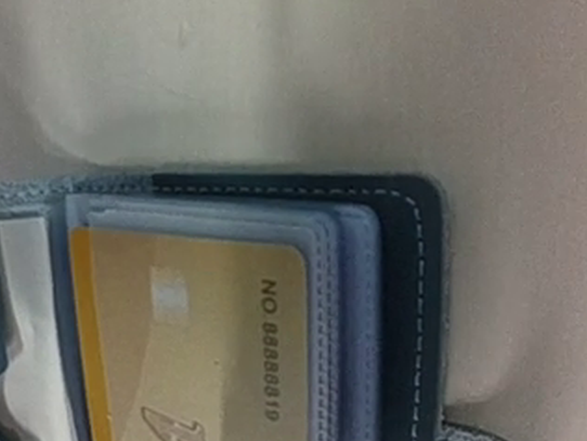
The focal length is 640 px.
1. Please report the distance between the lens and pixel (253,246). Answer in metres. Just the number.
0.100
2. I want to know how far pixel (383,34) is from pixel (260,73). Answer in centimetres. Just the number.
2.3
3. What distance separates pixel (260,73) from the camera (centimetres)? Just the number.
10.8
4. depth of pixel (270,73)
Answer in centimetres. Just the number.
10.8
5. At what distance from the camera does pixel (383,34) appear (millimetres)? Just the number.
96
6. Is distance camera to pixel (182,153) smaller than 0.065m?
No
